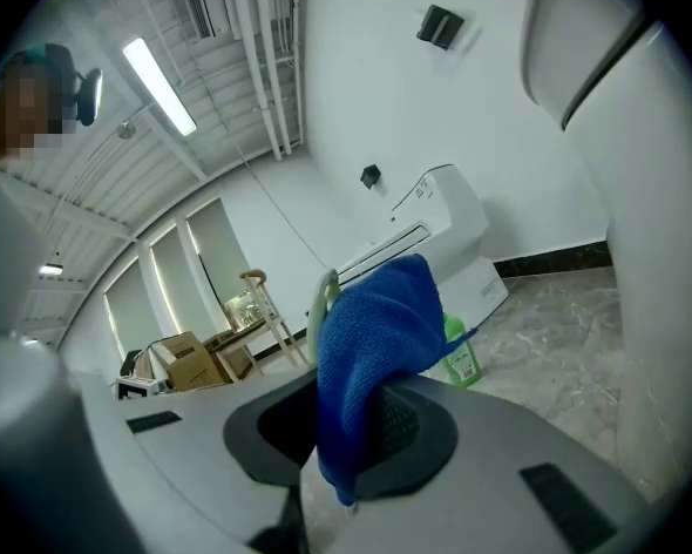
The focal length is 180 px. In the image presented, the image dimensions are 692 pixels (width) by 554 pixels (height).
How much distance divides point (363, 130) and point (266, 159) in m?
1.95

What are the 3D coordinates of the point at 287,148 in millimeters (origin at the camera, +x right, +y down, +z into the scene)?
(-849, -1880, 2227)

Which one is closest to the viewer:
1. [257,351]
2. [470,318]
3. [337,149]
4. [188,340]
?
[470,318]

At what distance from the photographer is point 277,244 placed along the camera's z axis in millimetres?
2268

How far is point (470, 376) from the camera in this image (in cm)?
37.2

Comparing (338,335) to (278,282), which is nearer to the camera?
(338,335)

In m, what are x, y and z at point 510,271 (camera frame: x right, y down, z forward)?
(0.832, -0.031, 0.708)

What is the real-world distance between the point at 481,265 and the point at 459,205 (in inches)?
10.75

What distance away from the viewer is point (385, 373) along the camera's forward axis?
73 millimetres

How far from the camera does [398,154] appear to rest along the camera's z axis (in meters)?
1.01

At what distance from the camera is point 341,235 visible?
7.655ft

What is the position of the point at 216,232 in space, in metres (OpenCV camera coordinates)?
(-1.949, -0.670, 2.315)

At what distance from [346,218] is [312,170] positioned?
92.0cm

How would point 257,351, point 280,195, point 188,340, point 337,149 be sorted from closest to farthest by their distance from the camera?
1. point 188,340
2. point 337,149
3. point 257,351
4. point 280,195

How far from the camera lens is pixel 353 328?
0.08m

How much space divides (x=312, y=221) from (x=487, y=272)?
6.941 feet

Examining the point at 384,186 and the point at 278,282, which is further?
the point at 278,282

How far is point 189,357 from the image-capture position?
1.04m

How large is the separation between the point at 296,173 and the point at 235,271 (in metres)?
1.68

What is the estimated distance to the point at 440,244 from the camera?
1.787 ft

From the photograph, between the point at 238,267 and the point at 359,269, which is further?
the point at 238,267

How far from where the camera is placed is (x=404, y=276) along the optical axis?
0.333 ft

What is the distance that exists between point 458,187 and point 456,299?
430mm
